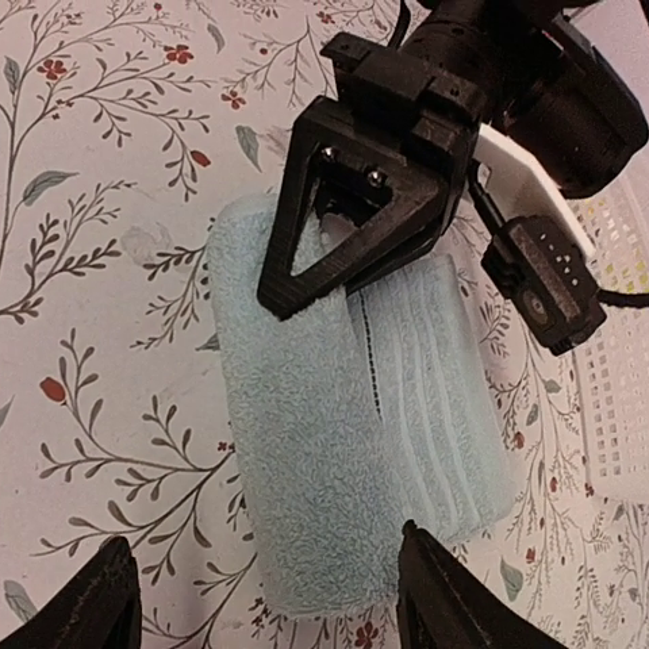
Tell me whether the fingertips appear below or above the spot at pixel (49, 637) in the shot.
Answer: In the shot, the fingertips are above the spot at pixel (49, 637).
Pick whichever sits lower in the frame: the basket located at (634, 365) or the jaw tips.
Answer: In the frame, the jaw tips appear lower than the basket located at (634, 365).
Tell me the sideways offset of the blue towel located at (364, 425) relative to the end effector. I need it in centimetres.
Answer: It comes to 3.4 cm to the right.
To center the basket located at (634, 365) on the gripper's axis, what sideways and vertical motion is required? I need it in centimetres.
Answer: Move the gripper 26.5 cm to the right and 5.0 cm down.
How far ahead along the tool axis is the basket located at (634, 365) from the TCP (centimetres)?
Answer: Still 15.4 cm.
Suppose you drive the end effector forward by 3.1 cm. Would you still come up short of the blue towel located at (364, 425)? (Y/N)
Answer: Y.
